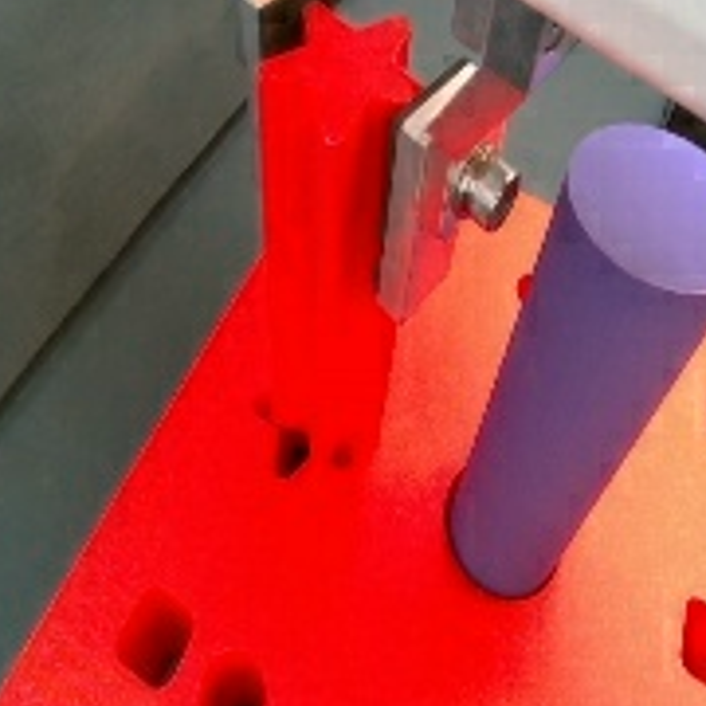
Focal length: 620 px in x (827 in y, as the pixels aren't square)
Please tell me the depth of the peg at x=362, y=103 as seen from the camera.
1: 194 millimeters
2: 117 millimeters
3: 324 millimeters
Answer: 2
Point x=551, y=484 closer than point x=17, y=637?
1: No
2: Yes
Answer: 2
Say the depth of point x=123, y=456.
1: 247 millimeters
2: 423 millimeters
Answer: 1
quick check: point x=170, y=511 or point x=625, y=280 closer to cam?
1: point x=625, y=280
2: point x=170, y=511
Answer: 1
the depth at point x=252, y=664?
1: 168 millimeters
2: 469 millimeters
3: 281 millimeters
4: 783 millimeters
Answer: 1
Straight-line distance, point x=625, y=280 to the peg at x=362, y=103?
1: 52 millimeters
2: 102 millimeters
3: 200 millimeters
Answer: 1
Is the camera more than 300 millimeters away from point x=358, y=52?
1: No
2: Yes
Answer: 1
